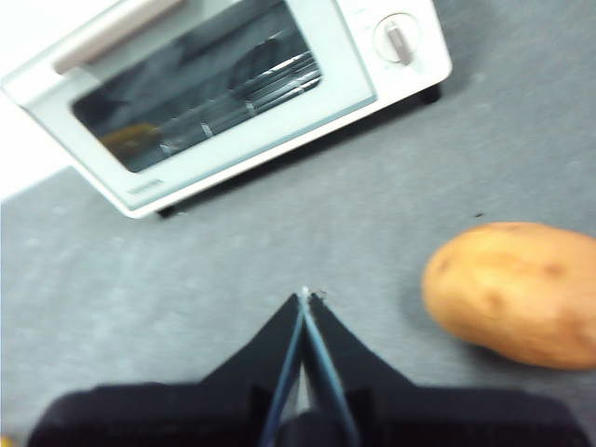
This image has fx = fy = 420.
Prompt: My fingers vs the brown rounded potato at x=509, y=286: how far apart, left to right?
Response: Right by 0.085 metres.

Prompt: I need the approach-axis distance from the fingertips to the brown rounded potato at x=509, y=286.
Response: 0.039 metres.

